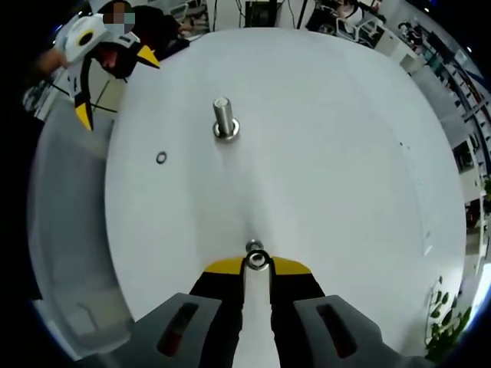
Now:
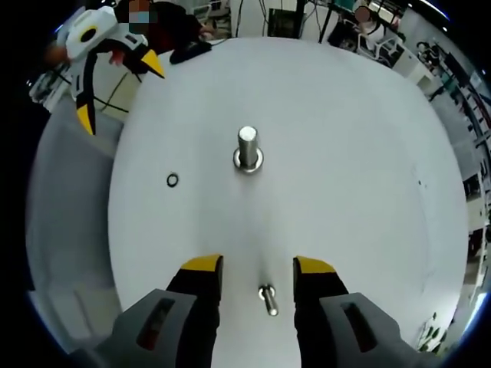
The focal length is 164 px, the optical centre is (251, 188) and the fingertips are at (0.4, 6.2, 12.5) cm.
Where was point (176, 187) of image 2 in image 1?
[165, 163]
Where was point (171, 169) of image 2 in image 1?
[160, 148]
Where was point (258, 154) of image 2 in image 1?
[234, 122]
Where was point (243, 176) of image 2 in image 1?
[223, 144]
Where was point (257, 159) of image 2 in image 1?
[234, 127]
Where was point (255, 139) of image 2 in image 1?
[229, 107]
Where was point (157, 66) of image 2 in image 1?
[152, 58]
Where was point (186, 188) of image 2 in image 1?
[174, 162]
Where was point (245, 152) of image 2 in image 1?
[222, 121]
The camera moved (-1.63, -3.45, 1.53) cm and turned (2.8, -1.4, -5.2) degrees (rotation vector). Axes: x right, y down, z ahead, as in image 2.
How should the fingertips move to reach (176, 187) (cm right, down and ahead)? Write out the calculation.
Match in image 1: (165, 163)
Lens distortion: too large to triangulate
Depth ≈ 19.5 cm
Right of the camera ≈ -9.6 cm
Down from the camera ≈ -0.2 cm
From the fingertips = (right, down, depth) - fingertips = (-9.6, -0.2, 19.5) - (0.4, 6.2, 12.5) = (-10.0, -6.4, 7.0) cm
Between the fingers? no
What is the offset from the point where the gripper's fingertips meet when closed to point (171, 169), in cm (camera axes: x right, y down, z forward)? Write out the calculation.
Match in image 1: (160, 148)
Lens distortion: too large to triangulate
Depth ≈ 20.1 cm
Right of the camera ≈ -10.8 cm
Down from the camera ≈ -2.5 cm
From the fingertips = (right, down, depth) - fingertips = (-10.8, -2.5, 20.1) - (0.4, 6.2, 12.5) = (-11.2, -8.7, 7.6) cm
Between the fingers? no
